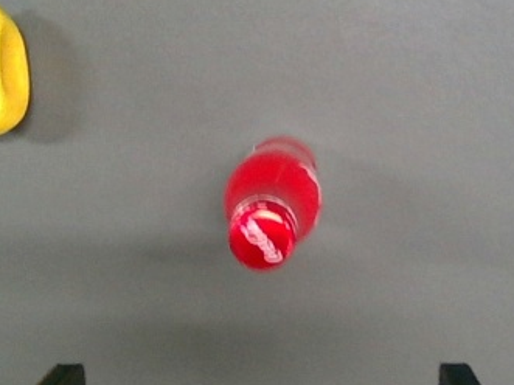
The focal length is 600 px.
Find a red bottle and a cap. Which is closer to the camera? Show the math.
Red bottle: pixel (274, 188), depth ≈ 26.3 cm
Cap: pixel (263, 224), depth ≈ 23.1 cm
Comparison: 23.1 < 26.3
Closer: cap
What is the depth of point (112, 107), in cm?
41.1
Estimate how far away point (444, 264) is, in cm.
42.9
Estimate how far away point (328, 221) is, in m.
0.424
